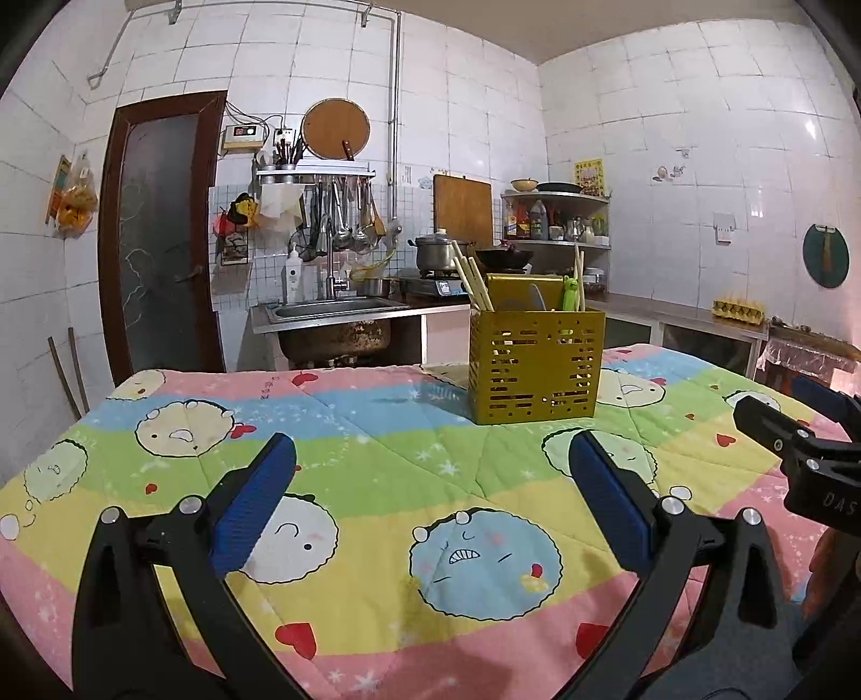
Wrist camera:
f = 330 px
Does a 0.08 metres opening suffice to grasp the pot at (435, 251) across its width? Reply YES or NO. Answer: NO
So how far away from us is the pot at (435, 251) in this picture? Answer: The distance between the lens and the pot at (435, 251) is 1.46 metres.
